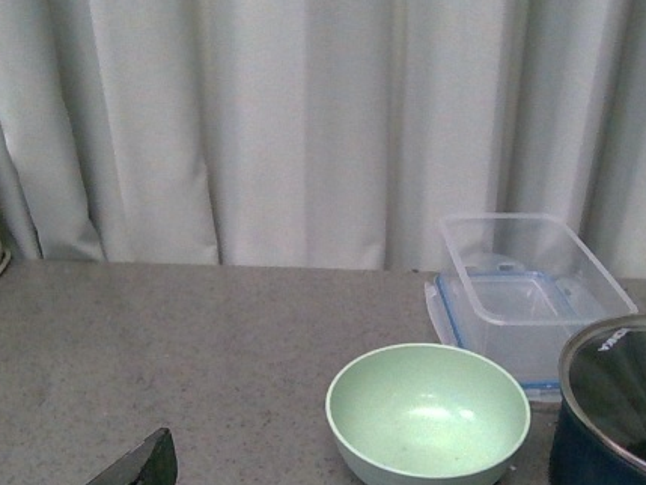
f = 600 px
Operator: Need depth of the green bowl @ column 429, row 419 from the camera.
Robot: 452 mm.
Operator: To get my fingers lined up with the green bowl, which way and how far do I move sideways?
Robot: Right 42 mm.
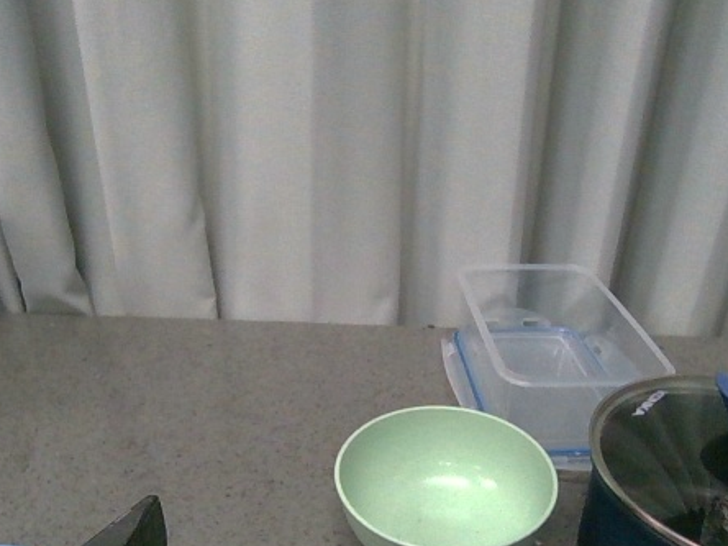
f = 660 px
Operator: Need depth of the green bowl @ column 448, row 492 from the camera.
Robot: 448 mm.
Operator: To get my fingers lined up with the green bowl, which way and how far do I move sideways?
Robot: Right 46 mm.
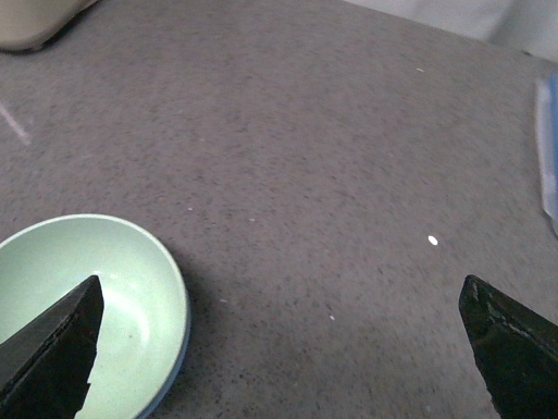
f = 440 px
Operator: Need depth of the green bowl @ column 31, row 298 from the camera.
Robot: 289 mm.
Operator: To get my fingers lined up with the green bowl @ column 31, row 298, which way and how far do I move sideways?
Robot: Left 147 mm.
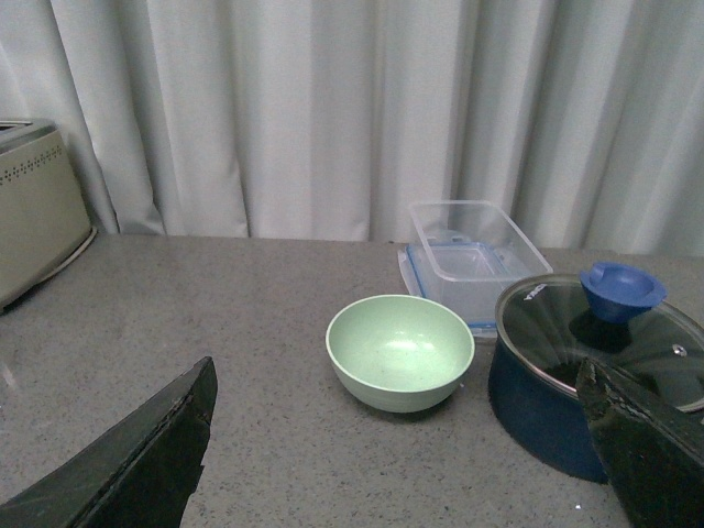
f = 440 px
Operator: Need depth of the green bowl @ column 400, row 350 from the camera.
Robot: 454 mm.
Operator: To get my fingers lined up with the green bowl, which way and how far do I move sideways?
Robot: Right 41 mm.
